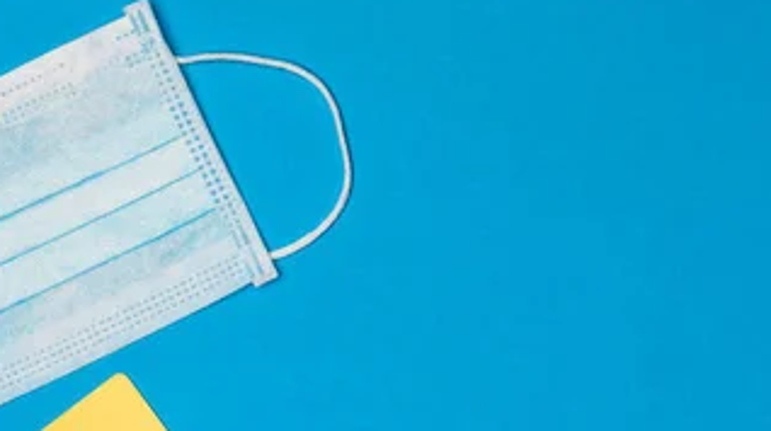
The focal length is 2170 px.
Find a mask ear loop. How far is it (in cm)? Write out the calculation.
Location: (335, 124)
Edge pixels: (255, 56), (340, 216)
Span in pixels = sqrt((340 - 255)^2 + (216 - 56)^2) = 181 px
Real span ≈ 5.6 cm
Depth = focal length * real span / span in pixels = 2170 * 5.6 / 181 = 67.1 cm
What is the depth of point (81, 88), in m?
0.674
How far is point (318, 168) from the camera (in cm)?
67.3
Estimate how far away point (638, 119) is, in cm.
66.9
